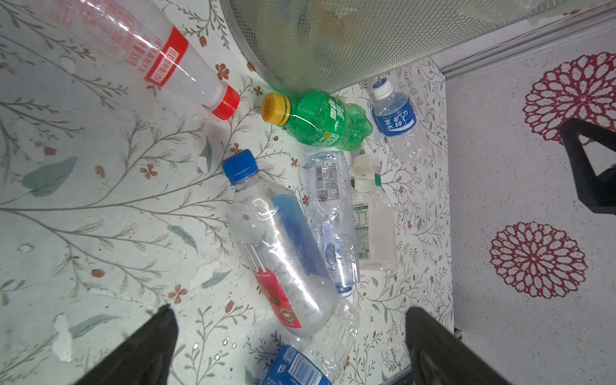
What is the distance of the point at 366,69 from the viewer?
24.6 cm

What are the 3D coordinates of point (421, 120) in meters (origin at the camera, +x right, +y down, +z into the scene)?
(0.268, -0.162, 0.582)

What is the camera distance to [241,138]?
0.259m

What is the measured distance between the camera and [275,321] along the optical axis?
277 mm

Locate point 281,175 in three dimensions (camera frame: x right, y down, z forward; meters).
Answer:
(-0.034, -0.020, 0.294)

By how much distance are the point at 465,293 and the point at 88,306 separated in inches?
32.69

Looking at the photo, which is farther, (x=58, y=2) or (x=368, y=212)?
(x=368, y=212)

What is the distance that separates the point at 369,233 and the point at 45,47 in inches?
13.84

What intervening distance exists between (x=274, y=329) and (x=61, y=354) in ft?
0.588

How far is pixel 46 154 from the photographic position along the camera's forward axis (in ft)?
0.516

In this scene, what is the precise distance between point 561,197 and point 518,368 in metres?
0.401

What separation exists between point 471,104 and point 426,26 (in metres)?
0.702

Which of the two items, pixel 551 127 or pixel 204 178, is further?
pixel 551 127

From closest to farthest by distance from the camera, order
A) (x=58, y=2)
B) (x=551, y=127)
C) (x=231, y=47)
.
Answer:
1. (x=58, y=2)
2. (x=231, y=47)
3. (x=551, y=127)

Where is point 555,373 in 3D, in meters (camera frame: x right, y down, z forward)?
(0.553, 0.378, 0.585)

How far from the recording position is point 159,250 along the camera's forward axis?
0.202m

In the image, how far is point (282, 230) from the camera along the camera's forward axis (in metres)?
0.215

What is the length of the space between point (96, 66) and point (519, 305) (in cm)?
89.7

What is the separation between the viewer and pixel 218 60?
24.5cm

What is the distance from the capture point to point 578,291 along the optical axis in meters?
0.570

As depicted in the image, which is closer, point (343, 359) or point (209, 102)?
point (209, 102)

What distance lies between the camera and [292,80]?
272 mm

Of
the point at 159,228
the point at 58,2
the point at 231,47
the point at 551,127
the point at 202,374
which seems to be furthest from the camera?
the point at 551,127
